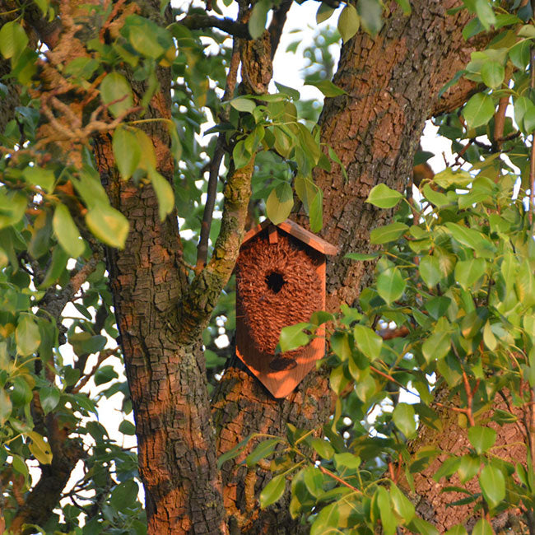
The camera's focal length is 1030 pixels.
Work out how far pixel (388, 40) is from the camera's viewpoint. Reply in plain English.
Somewhere near 1.77 meters.
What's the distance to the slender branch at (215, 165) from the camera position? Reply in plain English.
It's 1.64 meters away.
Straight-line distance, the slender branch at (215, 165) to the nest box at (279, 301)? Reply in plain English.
That's roughly 0.28 meters.
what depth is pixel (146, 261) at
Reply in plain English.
About 1.58 meters.
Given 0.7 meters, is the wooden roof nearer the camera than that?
Nope.
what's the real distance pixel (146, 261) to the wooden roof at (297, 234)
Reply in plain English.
My estimate is 0.28 meters.
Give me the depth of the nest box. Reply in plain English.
The camera is 1.78 meters from the nest box.
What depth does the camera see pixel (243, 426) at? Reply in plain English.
The depth is 1.72 meters.
